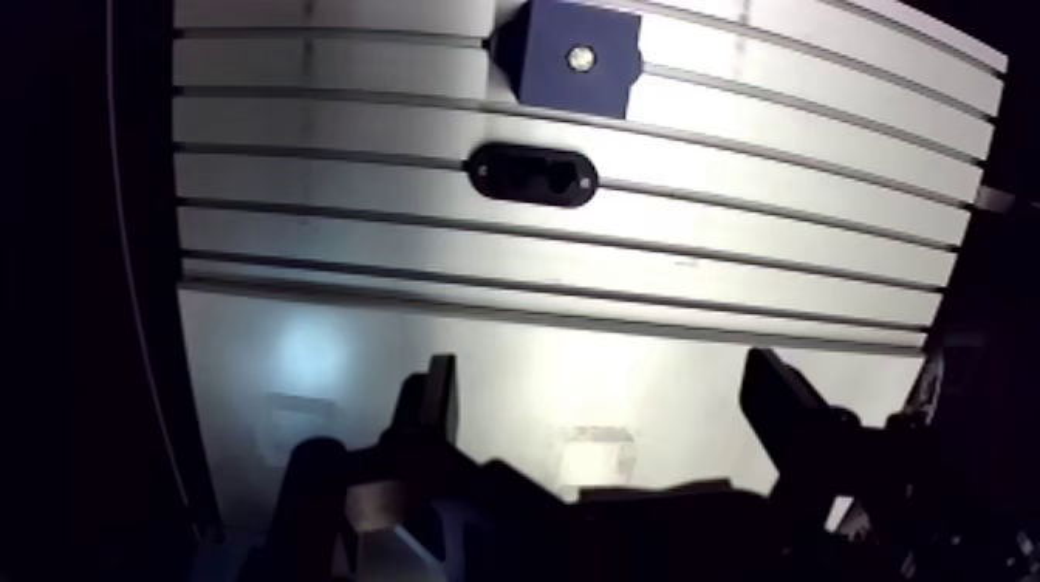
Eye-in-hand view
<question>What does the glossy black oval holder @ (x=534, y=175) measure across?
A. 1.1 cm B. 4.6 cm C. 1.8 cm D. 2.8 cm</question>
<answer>B</answer>
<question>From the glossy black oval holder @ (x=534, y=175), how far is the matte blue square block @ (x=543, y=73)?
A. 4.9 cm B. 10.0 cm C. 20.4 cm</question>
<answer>B</answer>
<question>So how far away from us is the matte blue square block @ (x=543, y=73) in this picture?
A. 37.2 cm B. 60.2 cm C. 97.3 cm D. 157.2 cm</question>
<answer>A</answer>
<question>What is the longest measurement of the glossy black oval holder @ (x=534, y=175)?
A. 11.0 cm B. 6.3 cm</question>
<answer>A</answer>
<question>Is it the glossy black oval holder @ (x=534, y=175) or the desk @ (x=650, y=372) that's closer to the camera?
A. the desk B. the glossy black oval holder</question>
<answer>B</answer>
